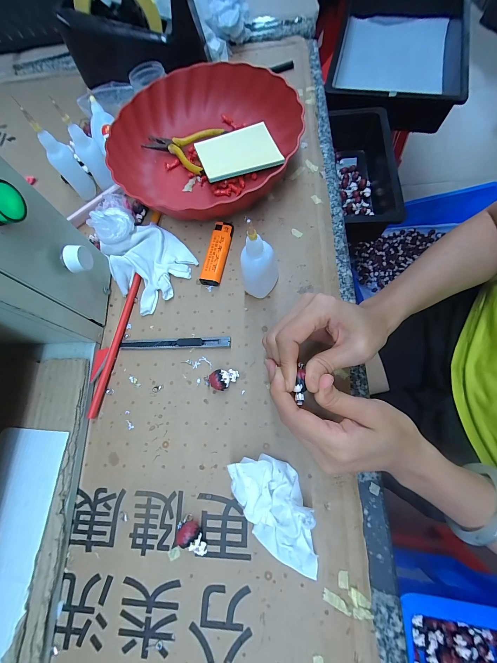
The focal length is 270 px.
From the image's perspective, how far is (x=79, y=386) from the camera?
27.5cm

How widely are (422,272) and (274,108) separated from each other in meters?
0.289

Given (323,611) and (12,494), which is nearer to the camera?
(323,611)

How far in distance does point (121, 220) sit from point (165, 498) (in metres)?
0.299

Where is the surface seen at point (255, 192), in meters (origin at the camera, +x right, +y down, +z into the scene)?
(0.008, -0.152, 0.291)

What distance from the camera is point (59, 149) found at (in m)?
0.328

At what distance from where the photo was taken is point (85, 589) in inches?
9.17

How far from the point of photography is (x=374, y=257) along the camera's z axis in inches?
43.40

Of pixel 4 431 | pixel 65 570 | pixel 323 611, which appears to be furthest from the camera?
pixel 4 431

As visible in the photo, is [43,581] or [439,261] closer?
[43,581]

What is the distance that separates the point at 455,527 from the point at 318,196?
0.371m

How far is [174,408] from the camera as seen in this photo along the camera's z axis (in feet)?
0.897

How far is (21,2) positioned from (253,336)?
74.3 centimetres

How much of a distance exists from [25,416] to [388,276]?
1.177m

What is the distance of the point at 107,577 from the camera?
234 mm

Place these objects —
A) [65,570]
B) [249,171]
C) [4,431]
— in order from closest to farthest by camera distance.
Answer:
1. [65,570]
2. [4,431]
3. [249,171]

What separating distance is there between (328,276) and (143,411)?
248mm

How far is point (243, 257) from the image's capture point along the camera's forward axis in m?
0.252

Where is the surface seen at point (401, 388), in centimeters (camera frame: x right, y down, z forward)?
(22.1, 8.3, 38.6)

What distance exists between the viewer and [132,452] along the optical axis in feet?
0.868

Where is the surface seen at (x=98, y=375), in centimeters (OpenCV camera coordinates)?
(-16.3, 4.8, 28.9)

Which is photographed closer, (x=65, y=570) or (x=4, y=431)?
(x=65, y=570)

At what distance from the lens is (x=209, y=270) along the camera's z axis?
0.306 metres
